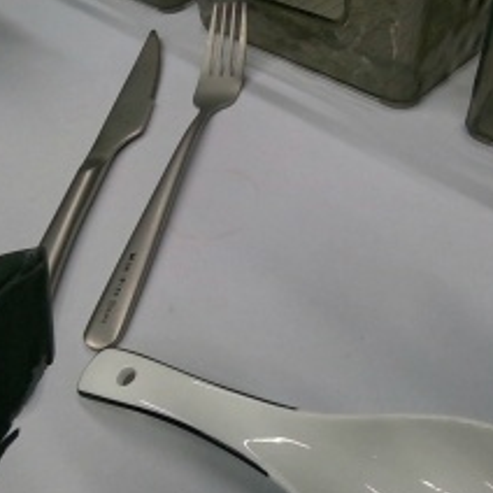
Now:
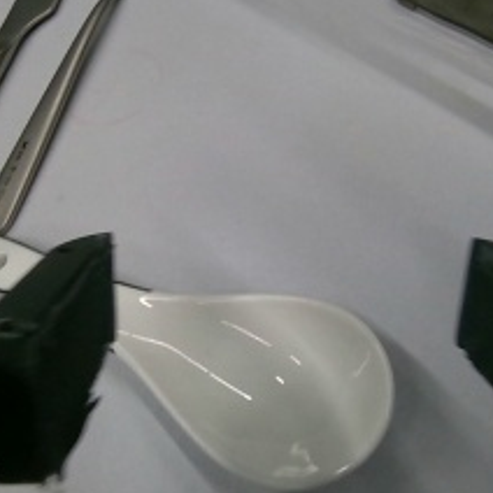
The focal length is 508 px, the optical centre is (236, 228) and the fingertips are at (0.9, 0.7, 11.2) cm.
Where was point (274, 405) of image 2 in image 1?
out of view
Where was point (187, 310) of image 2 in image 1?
[339, 432]
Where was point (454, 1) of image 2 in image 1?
out of view
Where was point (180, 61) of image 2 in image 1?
[274, 182]
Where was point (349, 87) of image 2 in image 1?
[444, 211]
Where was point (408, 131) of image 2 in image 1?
out of view
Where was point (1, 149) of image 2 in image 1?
[105, 260]
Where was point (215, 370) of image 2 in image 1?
out of view
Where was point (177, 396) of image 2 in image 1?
out of view
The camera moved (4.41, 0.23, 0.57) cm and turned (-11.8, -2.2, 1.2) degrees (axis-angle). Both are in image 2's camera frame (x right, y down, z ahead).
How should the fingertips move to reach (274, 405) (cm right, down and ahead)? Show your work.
Same point in image 1: out of view, so can't triangulate
Depth ≈ 10.9 cm
Right of the camera = (x - centre x) * depth / focal length = (274 - 236) * 10.9 / 508 = 0.8 cm
Down from the camera = (y - centre y) * depth / focal length = (405 - 228) * 10.9 / 508 = 3.8 cm
Offset = (right, down, depth) - fingertips = (0.8, 3.8, 10.9) - (0.9, 0.7, 11.2) = (-0.1, 3.1, -0.3) cm
Is that point where the fingertips would close? no
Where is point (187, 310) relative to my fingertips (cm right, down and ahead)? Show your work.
Same point in image 1: (339, 432)
Lens distortion: small
With the camera's turn undone = (339, 432) rotated by (11.8, 2.2, -1.2) degrees = (356, 317)
Shift in x = 356 - 187 = 169 px
Pixels from centre = 356 - 236 = 120 px
Depth = (focal length * move right - pixels from centre * move ahead) / shift = (508 * 4.41 - 120 * 0.57) / 169 = (2240.28 - 68.4) / 169 = 2171.88 / 169 = 12.9 cm
Right of the camera = (x - centre x) * depth / focal length = (187 - 236) * 12.9 / 508 = -1.2 cm
Down from the camera = (y - centre y) * depth / focal length = (310 - 228) * 12.9 / 508 = 2.1 cm
Offset = (right, down, depth) - fingertips = (-1.2, 2.1, 12.9) - (0.9, 0.7, 11.2) = (-2.1, 1.4, 1.7) cm
Is that point where the fingertips would close? no
